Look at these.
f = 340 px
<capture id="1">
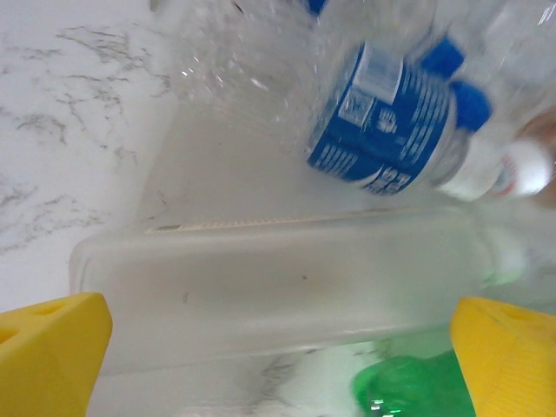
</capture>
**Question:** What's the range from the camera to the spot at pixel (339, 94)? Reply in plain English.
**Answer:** About 141 millimeters from the camera.

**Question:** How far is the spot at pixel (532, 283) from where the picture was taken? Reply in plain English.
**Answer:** Its depth is about 212 millimeters.

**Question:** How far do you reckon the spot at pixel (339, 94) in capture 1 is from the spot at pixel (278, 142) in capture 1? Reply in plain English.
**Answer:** 63 millimeters

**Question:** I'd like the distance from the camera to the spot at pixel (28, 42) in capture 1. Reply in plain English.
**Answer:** Its depth is about 183 millimeters.

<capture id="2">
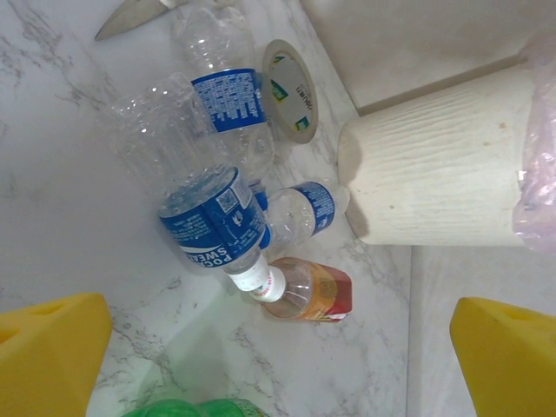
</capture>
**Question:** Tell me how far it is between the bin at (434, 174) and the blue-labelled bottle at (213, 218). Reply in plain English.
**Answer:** roughly 330 millimeters

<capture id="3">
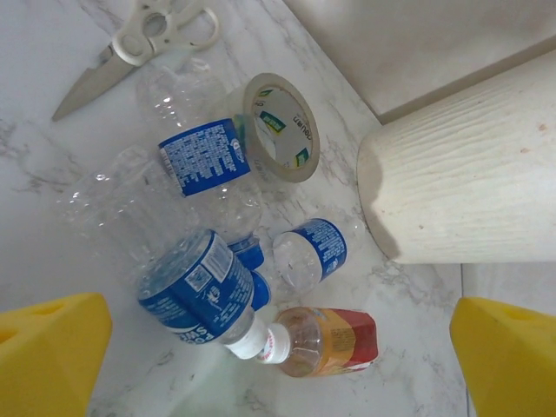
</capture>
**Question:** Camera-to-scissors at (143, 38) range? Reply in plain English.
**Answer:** Depth: 261 millimeters.

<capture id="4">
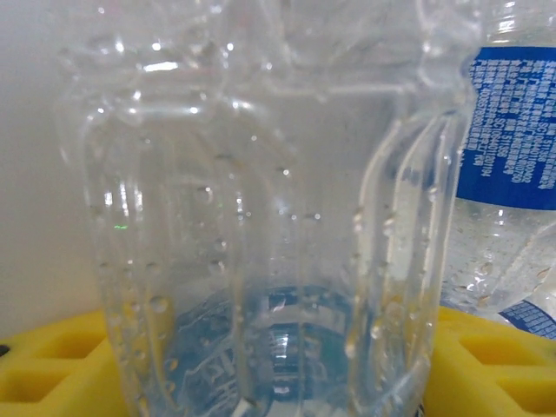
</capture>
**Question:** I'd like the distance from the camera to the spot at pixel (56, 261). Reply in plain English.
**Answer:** The depth is 72 millimeters.

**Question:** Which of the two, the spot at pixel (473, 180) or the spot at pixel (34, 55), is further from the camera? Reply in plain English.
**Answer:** That would be the spot at pixel (473, 180).

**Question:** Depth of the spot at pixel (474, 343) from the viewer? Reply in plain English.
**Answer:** Roughly 69 millimeters.

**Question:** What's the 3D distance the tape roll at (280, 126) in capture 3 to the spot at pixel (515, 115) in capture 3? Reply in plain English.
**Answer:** Roughly 242 millimeters.

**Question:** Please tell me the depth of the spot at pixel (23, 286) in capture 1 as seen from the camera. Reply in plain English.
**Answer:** Looks like 176 millimeters.

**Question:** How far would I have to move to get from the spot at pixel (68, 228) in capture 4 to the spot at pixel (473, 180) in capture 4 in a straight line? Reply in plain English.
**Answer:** Approximately 103 millimeters.

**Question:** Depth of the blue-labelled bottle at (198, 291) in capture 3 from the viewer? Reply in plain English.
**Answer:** 196 millimeters or so.

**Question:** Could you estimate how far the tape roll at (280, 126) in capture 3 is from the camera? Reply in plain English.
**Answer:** I'd estimate 353 millimeters.

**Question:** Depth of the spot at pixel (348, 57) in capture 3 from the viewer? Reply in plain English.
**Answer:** Around 499 millimeters.

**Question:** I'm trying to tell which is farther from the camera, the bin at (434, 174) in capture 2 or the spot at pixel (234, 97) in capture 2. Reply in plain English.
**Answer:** My answer is the bin at (434, 174) in capture 2.

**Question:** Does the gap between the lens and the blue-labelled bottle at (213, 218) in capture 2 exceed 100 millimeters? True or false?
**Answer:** True.

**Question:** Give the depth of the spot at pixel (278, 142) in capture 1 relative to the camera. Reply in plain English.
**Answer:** The depth is 197 millimeters.

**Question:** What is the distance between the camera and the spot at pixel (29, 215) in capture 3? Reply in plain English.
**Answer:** Estimated at 194 millimeters.

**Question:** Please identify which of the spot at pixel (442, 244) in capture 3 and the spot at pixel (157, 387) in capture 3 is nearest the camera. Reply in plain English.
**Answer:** That would be the spot at pixel (157, 387) in capture 3.

